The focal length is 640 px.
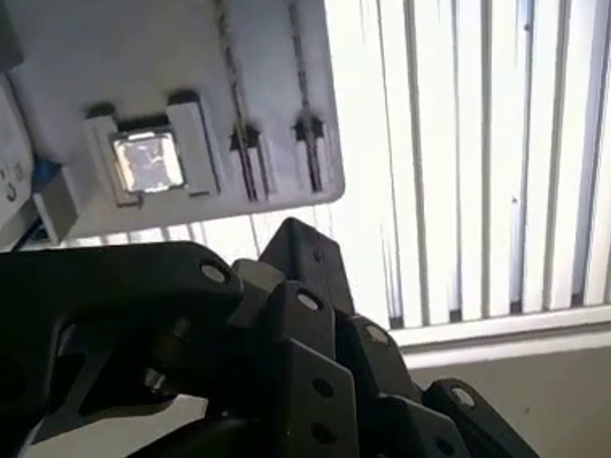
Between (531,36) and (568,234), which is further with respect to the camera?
(568,234)

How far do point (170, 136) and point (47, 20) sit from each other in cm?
8.3

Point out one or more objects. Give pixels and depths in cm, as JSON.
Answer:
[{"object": "small square silver processor", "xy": [149, 158], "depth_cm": 34.9}]

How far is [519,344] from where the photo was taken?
43.1 centimetres

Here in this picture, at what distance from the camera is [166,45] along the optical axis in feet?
1.094

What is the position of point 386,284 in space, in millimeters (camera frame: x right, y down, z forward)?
(52, 36, 411)

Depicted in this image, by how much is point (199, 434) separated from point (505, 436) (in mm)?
56

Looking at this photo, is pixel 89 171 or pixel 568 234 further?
pixel 568 234

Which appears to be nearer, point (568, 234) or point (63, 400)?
point (63, 400)

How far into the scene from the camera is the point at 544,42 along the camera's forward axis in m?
0.345

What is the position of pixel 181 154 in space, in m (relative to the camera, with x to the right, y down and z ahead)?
(-0.068, -0.041, 0.352)

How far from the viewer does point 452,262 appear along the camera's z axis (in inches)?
15.98

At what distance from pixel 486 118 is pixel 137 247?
29.6 cm

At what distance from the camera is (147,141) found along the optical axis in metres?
0.344

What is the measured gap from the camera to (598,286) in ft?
1.357

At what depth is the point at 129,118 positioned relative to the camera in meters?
0.350

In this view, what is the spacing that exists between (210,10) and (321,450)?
0.288m

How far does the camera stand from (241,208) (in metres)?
0.375
